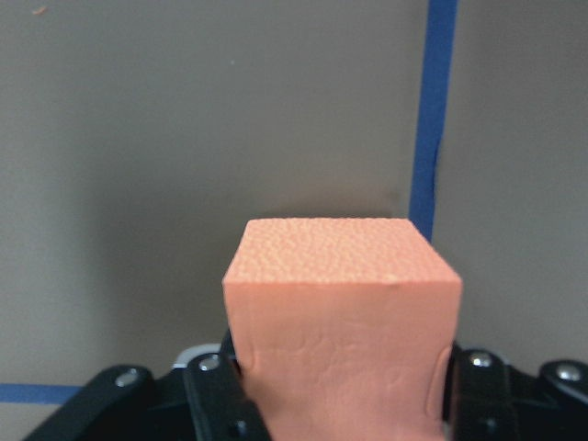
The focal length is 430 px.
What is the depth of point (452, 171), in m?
0.161
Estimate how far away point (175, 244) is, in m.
0.170
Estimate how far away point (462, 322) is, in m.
0.177
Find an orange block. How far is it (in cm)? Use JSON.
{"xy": [344, 305], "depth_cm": 10.8}
